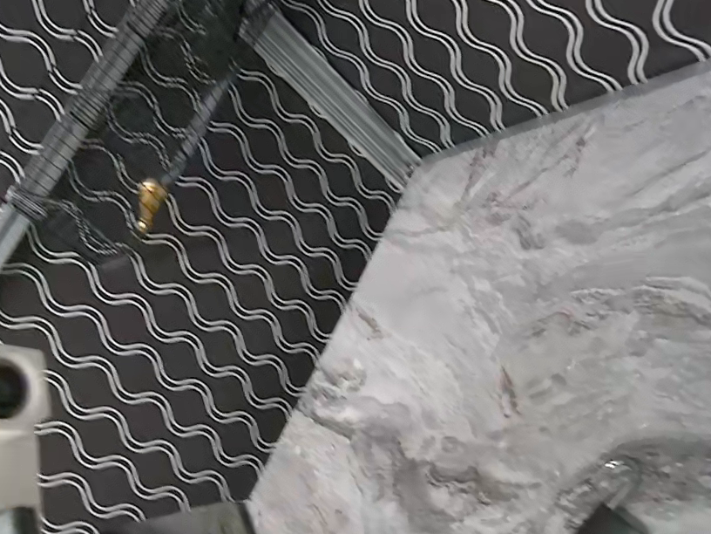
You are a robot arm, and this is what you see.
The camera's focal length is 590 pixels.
Compare the depth of the spot at pixel column 375, row 482 and the spot at pixel column 473, row 242; which is closer to the camera? Tell me briefly.
The nearer one is the spot at pixel column 375, row 482.
What's the distance from my viewpoint to the spot at pixel column 277, row 261? Tell me briefly.
About 79.1 cm.
i need the depth for the spot at pixel column 10, row 176
Tell me briefly.
That's 58.5 cm.
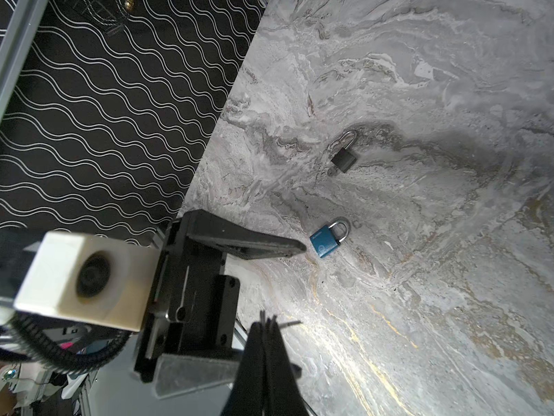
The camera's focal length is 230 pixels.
Compare the depth of the spot at pixel column 370, row 330 and the spot at pixel column 238, row 387; which is closer to the camera? Tell me briefly.
The nearer one is the spot at pixel column 238, row 387.
What's the distance from my viewpoint to the spot at pixel column 85, row 33? Tell me briefly.
About 43.7 cm.
i need the depth for the spot at pixel column 99, row 45
Tell me briefly.
That's 45.9 cm.
